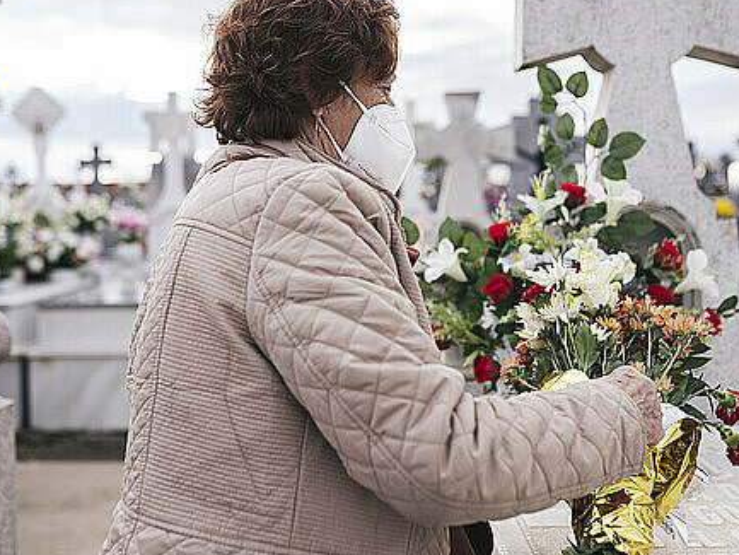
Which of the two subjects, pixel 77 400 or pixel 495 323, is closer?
pixel 495 323

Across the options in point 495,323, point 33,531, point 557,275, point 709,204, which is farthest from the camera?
point 33,531

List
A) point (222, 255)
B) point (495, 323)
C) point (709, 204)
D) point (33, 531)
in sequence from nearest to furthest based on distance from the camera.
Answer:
point (222, 255)
point (495, 323)
point (709, 204)
point (33, 531)

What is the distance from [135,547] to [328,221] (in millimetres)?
575

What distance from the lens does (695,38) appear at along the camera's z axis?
121 inches

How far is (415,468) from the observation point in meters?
1.23

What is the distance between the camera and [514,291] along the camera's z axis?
8.07 feet

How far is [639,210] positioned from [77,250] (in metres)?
7.26

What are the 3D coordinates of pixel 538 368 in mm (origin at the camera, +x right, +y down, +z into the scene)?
(348, 186, 1958)

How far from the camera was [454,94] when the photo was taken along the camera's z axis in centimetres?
884

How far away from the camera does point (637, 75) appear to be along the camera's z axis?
10.2ft

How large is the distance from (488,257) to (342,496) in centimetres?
136

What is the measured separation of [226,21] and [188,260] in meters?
0.39

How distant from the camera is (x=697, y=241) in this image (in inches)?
122

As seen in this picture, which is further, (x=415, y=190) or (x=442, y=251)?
(x=415, y=190)

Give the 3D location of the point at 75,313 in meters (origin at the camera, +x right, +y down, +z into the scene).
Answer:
(-2.20, 0.27, 7.06)

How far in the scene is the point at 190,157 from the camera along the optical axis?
1192 cm

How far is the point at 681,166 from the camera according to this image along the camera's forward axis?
3.13 meters

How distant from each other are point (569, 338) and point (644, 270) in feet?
2.77

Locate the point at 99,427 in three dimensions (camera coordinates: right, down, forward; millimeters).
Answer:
(-1905, 1061, 6673)

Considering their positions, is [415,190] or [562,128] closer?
[562,128]

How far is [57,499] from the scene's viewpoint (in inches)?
215

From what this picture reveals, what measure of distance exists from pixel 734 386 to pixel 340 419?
221 centimetres
